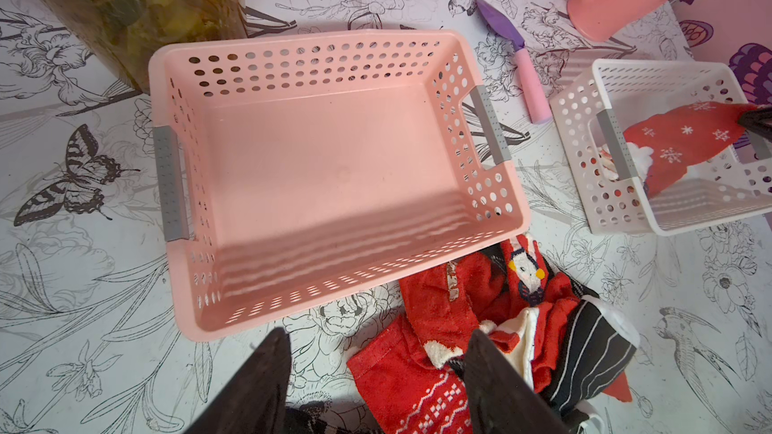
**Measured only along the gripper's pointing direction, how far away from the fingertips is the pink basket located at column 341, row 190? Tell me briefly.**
0.220 meters ahead.

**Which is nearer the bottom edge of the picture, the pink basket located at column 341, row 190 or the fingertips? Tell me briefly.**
The fingertips are nearer the bottom of the picture than the pink basket located at column 341, row 190.

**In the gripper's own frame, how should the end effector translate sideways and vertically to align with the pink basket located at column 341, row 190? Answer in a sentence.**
It's 0.040 meters to the left and 0.072 meters down in the gripper's frame.

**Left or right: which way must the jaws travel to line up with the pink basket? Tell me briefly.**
Confirmed: left.

